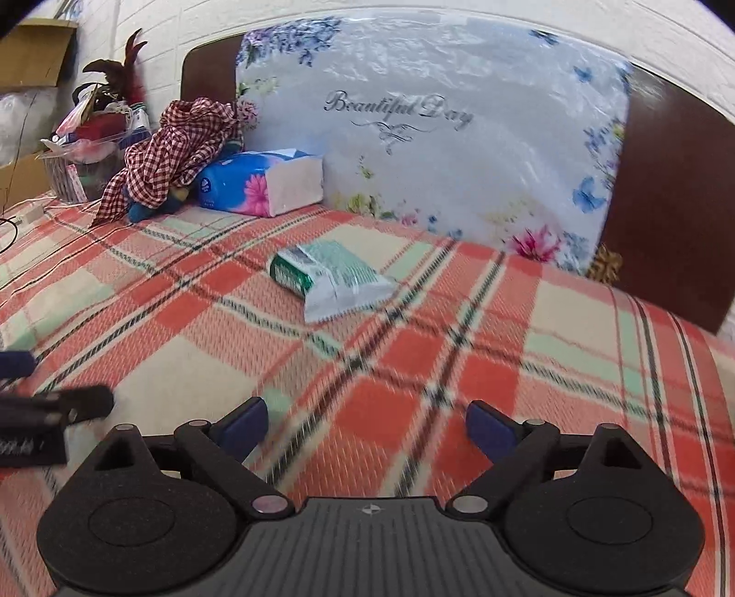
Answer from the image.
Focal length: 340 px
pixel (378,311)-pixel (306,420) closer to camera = pixel (306,420)
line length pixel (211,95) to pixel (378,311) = 448 mm
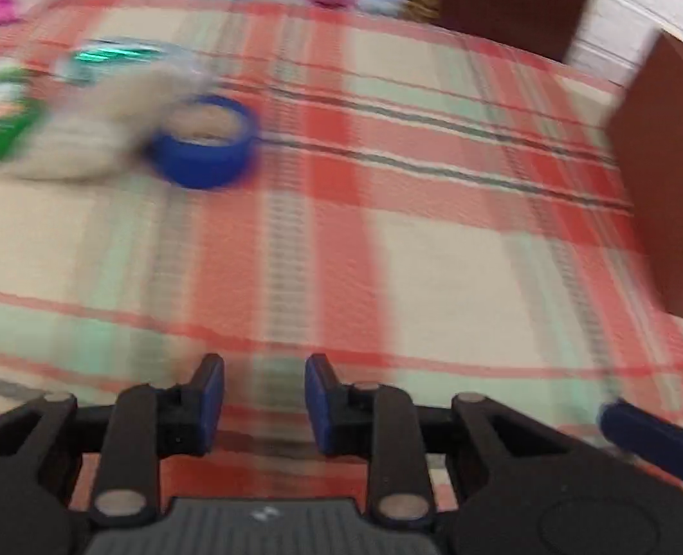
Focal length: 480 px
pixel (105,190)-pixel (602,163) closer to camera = pixel (105,190)
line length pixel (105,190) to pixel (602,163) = 337 mm
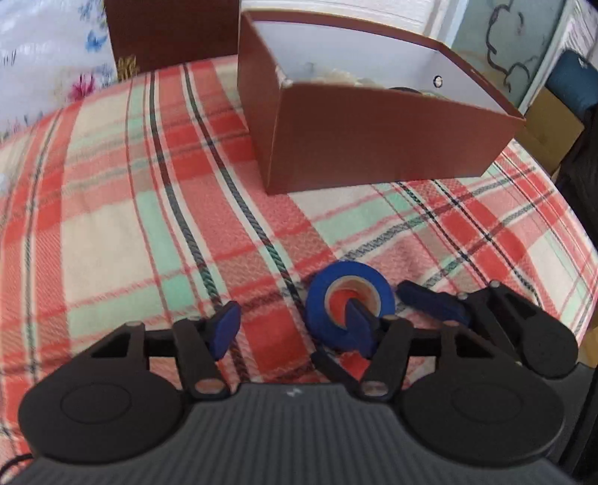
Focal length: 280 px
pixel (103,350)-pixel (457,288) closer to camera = pixel (103,350)
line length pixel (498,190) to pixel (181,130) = 378 mm
